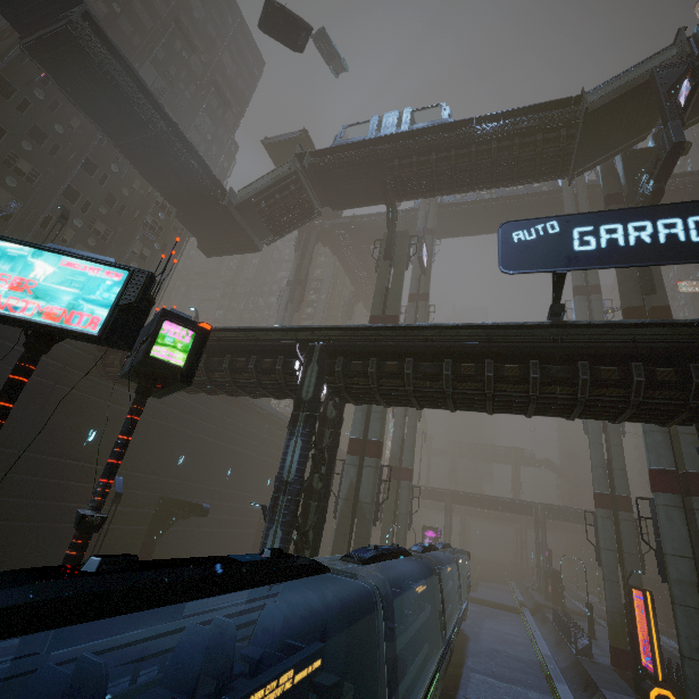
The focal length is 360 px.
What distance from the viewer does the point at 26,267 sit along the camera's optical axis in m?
6.44

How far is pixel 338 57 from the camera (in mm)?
35332

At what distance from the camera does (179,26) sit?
35670 mm

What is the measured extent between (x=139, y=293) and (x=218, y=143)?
45.4m

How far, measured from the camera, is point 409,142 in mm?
24957

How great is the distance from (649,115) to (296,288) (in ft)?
114

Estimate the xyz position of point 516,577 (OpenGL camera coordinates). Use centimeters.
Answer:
(3509, -4791, -7693)

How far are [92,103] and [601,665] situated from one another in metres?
47.4

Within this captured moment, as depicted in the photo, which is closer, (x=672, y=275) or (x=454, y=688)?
(x=454, y=688)

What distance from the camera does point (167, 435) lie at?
23.5 m

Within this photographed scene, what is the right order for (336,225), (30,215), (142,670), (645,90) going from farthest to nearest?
(336,225) → (30,215) → (645,90) → (142,670)

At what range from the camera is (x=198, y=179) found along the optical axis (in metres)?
27.0

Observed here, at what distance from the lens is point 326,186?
95.9 ft

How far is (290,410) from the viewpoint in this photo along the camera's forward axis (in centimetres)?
6039

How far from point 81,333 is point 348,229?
1865 inches

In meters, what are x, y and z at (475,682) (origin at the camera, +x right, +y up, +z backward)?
(6.75, -17.79, -19.69)

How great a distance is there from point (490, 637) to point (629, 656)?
32.8ft

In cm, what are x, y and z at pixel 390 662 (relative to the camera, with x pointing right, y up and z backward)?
(147, -1123, -1324)

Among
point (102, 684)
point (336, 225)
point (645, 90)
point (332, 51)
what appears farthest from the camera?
point (336, 225)

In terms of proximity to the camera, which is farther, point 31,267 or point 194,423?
point 194,423

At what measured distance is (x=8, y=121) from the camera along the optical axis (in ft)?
77.0

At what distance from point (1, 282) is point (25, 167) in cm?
2834
